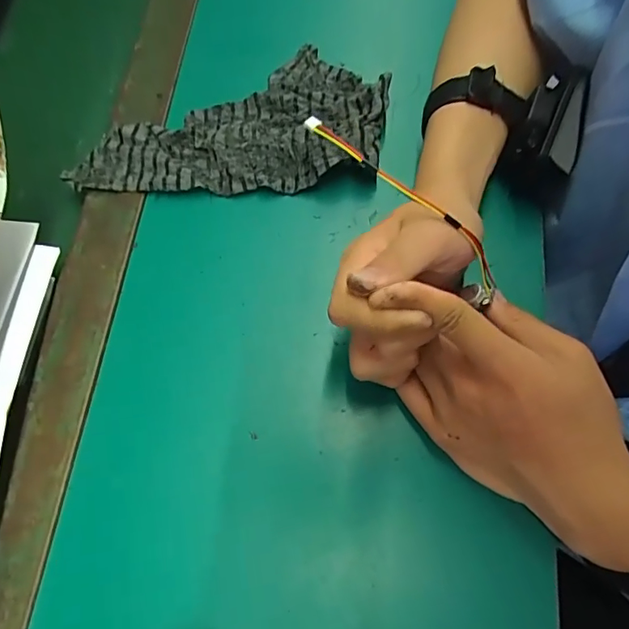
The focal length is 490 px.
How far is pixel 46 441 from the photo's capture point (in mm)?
313

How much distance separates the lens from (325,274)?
0.357 meters

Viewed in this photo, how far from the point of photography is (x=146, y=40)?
1.470ft

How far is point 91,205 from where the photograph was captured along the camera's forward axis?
385mm

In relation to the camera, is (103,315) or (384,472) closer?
(384,472)

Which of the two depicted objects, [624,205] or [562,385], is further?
[624,205]

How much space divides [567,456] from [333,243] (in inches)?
8.17

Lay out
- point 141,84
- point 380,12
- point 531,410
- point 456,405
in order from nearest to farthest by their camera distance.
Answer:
point 531,410 → point 456,405 → point 141,84 → point 380,12

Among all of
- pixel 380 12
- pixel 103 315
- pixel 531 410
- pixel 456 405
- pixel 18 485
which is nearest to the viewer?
pixel 531 410

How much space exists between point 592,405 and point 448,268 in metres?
0.102

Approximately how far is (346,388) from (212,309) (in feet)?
0.367

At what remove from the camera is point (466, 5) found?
0.376m

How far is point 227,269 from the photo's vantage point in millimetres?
362

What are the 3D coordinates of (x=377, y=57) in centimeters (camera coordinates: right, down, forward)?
(12.5, -51.1, 100.8)

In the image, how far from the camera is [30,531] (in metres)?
0.291

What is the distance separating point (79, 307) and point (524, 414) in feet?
0.988

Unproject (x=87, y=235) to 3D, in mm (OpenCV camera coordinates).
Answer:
(-174, -60, 370)

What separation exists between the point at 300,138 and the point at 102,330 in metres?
0.207

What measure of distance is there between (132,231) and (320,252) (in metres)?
0.146

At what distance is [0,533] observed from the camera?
29.1cm

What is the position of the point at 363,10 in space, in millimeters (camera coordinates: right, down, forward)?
(83, -529, 883)

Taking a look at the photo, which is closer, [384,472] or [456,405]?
[456,405]

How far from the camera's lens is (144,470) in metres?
0.303
